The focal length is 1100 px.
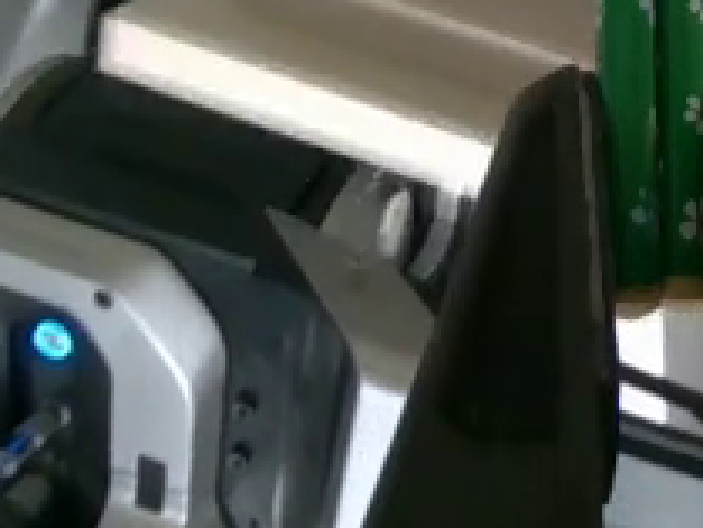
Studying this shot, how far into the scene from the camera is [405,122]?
30.2 centimetres

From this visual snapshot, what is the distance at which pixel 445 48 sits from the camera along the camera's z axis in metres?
0.32

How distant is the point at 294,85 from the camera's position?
31.1cm

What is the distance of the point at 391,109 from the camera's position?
0.30 metres

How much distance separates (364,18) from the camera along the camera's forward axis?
32.9 centimetres

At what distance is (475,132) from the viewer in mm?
299
